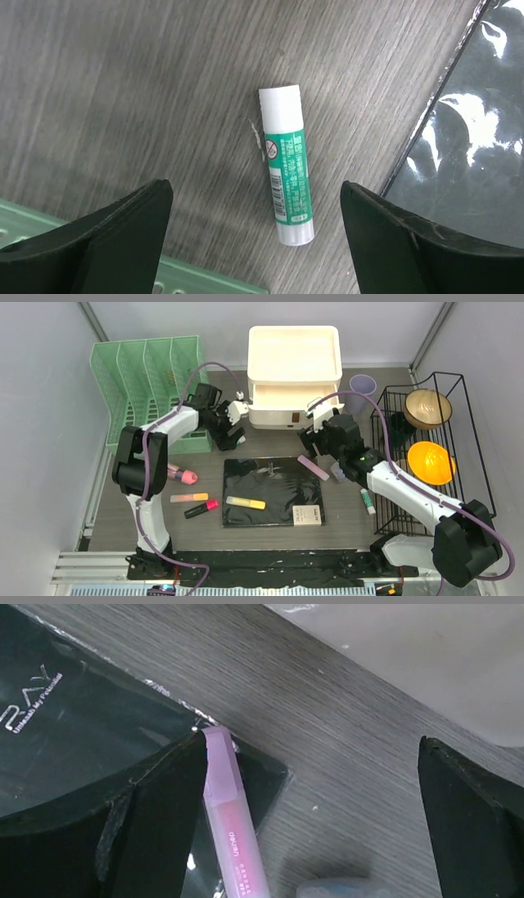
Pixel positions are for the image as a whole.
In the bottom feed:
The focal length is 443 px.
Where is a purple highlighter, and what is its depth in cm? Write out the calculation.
Location: (234, 846)
Endpoints: (212, 833), (252, 823)
Size in the image = √((252 - 212)² + (833 - 823)²) = 41 px
True size ≈ 2.4 cm
Depth = focal length × true size / size in the image = 443 × 2.4 / 41 = 25.9 cm
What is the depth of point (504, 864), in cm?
8.1
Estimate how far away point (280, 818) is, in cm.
28.0
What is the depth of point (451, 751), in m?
0.128
